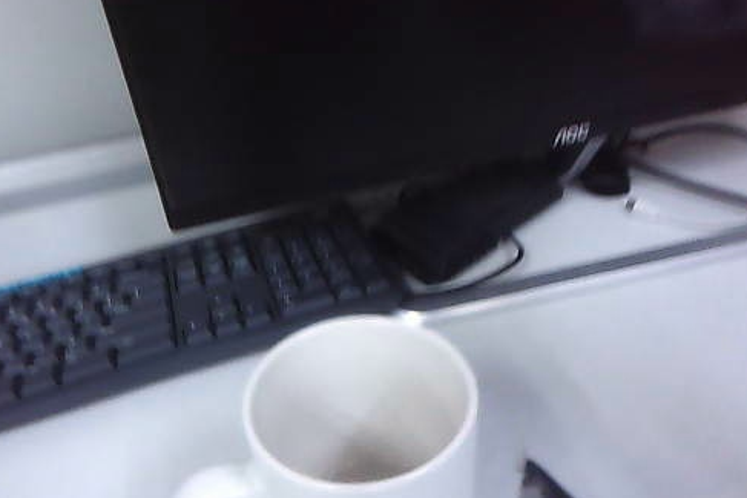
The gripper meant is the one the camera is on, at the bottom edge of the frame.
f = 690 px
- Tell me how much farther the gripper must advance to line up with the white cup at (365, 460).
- About 15.4 centimetres.
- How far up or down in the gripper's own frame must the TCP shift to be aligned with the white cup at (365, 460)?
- The up/down move of the end effector in its own frame that lines it up with the white cup at (365, 460) is 16.6 centimetres down.
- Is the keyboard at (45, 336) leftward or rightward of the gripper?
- It's left for the keyboard at (45, 336).
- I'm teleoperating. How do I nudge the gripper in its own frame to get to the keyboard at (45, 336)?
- The fingertips will meet the keyboard at (45, 336) after a gripper-frame move of 17.4 centimetres to the left, 21.6 centimetres down and 30.1 centimetres forward.
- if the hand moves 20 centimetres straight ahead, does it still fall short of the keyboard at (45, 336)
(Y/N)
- Y.
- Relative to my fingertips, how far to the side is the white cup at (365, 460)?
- 2.9 centimetres to the right to line up with the white cup at (365, 460).
